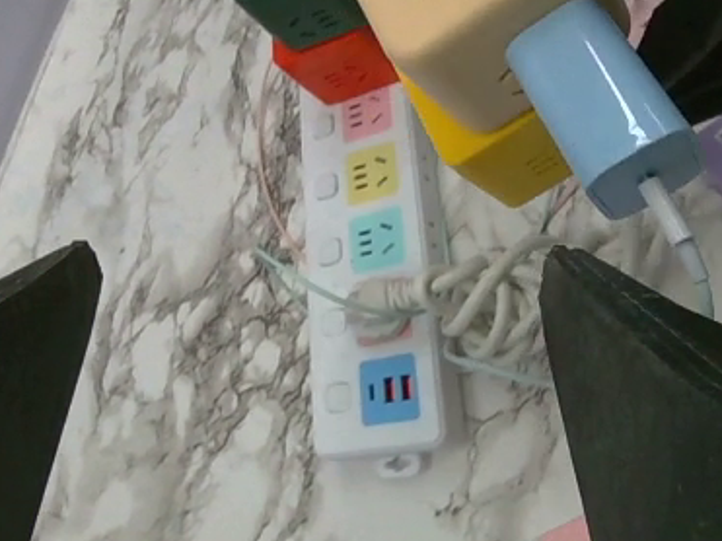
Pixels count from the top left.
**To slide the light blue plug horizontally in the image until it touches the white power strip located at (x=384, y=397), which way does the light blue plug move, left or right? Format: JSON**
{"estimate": "left"}

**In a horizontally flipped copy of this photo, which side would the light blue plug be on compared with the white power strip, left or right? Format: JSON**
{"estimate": "left"}

